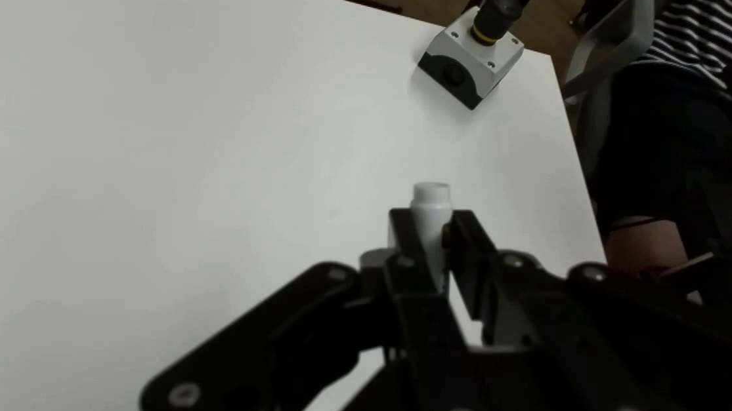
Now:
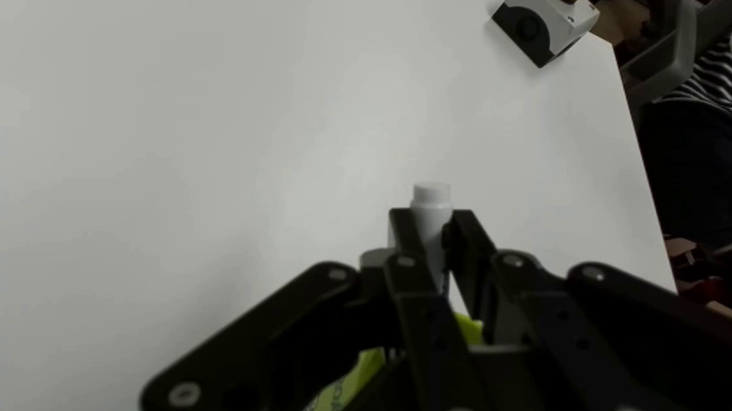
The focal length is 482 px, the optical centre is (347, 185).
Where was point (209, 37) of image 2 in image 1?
[124, 183]
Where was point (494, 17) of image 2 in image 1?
[419, 65]
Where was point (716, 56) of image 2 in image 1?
[679, 9]
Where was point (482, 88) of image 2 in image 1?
[411, 154]
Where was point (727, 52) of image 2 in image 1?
[689, 4]
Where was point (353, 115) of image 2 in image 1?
[278, 227]
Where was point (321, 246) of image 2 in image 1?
hidden
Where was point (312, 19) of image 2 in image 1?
[228, 128]
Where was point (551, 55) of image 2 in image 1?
[480, 98]
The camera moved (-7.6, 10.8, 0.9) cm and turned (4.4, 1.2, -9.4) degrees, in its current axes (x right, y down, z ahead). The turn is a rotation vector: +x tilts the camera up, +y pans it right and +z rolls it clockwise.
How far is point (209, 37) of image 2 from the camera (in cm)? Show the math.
Match in image 1: (124, 183)
Lens distortion: small
With the camera's turn undone = (124, 183) rotated by (-4.4, -1.2, 9.4) degrees = (112, 182)
Shift in y = 182 - 37 = 145 px
Pixels from centre = 182 - 185 = -3 px
Depth = (focal length * move down - pixels from centre * move ahead) / shift = (482 * 10.8 - (-3) * 0.9) / 145 = (5205.6 - (-2.7)) / 145 = 5208.3 / 145 = 35.9 cm
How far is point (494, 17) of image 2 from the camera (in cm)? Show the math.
Match in image 1: (419, 65)
Lens distortion: small
With the camera's turn undone = (419, 65) rotated by (-4.4, -1.2, 9.4) degrees = (423, 116)
Shift in y = 116 - 17 = 99 px
Pixels from centre = 116 - 185 = -69 px
Depth = (focal length * move down - pixels from centre * move ahead) / shift = (482 * 10.8 - (-69) * 0.9) / 99 = (5205.6 - (-62.1)) / 99 = 5267.7 / 99 = 53.2 cm
